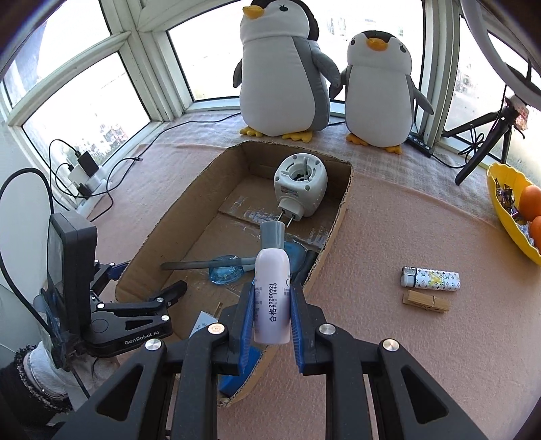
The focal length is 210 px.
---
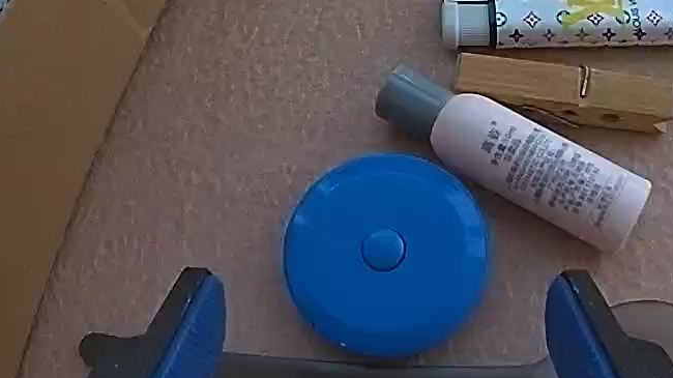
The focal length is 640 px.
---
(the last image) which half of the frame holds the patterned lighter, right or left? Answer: right
